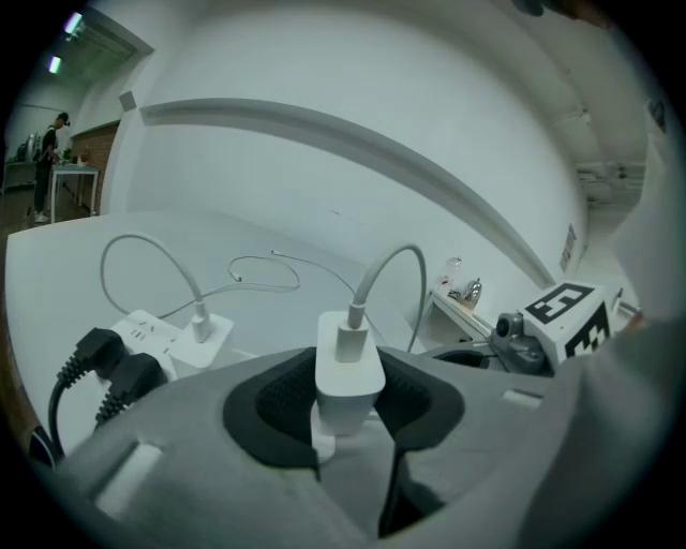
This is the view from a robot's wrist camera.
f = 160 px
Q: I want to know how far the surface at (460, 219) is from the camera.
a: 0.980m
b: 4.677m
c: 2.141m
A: a
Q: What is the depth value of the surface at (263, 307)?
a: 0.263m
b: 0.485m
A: a
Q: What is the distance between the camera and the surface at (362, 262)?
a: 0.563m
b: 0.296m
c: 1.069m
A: c
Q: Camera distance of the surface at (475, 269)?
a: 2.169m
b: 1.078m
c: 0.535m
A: b
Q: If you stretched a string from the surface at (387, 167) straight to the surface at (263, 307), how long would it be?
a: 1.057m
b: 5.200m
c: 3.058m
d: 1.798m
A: a
